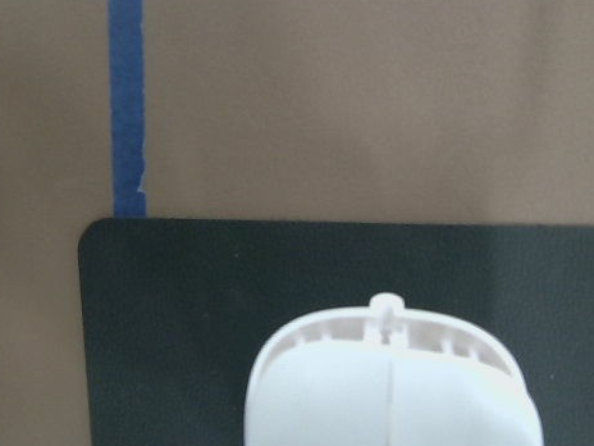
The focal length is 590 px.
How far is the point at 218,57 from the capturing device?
0.169 m

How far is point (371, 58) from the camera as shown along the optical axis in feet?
0.540

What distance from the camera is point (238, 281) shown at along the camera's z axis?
0.594ft

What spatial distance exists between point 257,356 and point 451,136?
0.088 m

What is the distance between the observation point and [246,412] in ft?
0.622

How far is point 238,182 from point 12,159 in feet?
0.223

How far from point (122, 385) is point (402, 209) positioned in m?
0.104

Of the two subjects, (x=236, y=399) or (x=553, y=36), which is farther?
(x=236, y=399)

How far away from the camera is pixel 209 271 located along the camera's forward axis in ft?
0.595

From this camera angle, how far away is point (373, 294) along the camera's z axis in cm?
17.7

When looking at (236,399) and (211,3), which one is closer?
(211,3)

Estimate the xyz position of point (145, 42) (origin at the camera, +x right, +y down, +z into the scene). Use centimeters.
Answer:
(-4.3, -5.1, 17.1)

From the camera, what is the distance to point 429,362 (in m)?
0.133

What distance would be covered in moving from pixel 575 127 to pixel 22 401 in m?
0.190

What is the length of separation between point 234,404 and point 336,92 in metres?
0.101

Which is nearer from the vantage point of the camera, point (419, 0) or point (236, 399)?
point (419, 0)

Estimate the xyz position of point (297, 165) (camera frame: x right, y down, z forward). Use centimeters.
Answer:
(0.0, -1.7, 17.3)

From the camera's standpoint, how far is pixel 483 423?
138 mm

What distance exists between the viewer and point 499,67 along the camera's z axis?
16.1 centimetres

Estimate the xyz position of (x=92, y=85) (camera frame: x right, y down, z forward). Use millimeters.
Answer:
(-59, -40, 174)

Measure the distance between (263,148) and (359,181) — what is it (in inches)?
1.16
